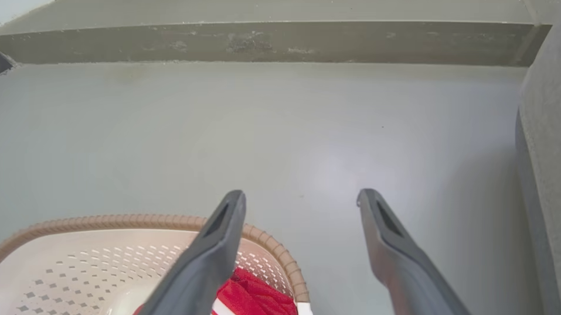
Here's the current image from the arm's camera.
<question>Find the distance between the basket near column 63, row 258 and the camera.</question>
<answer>26.8 cm</answer>
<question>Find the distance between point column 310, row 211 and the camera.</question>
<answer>35.8 cm</answer>
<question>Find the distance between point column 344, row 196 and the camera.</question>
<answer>36.2 cm</answer>
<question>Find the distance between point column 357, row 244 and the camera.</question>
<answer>32.7 cm</answer>
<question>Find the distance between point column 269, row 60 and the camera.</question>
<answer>51.7 cm</answer>
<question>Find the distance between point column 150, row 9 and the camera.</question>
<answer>54.1 cm</answer>
